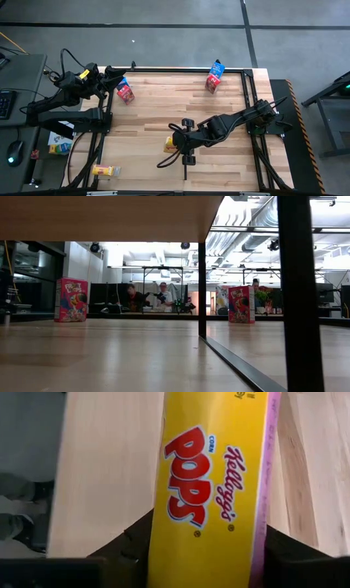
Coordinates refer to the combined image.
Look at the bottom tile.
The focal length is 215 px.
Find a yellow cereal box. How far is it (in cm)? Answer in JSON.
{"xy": [215, 482], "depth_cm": 6.4}
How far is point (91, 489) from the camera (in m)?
0.220
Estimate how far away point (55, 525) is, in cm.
21.2
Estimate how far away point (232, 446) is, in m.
0.065
